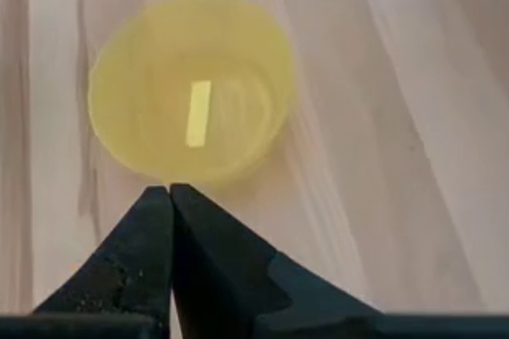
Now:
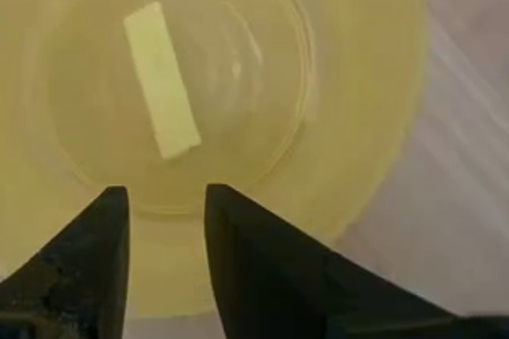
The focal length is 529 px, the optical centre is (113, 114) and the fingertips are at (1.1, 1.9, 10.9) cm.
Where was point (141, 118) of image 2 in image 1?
[182, 126]
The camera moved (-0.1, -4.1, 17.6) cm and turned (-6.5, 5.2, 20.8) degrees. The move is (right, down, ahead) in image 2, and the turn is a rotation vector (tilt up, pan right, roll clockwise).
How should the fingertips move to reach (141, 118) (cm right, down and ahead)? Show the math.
Same point in image 1: (182, 126)
Lens distortion: small
Corrected for the turn = (182, 126) rotated by (6.5, -5.2, -20.8) degrees = (124, 51)
Disparity in y = 51 - 118 = -67 px
Pixels from centre = 51 - 114 = -63 px
Depth = (focal length · move down - pixels from centre · move ahead) / disparity = (529 · (-4.1) - (-63) · 17.6) / (-67) = (-2168.9 - (-1108.8)) / (-67) = -1060.1 / (-67) = 15.8 cm
Right of the camera = (x - centre x) · depth / focal length = (141 - 113) · 15.8 / 529 = 0.8 cm
Down from the camera = (y - centre y) · depth / focal length = (118 - 114) · 15.8 / 529 = 0.1 cm
Offset = (right, down, depth) - fingertips = (0.8, 0.1, 15.8) - (1.1, 1.9, 10.9) = (-0.3, -1.8, 4.9) cm
If I closed now, would that point be between the fingertips? no
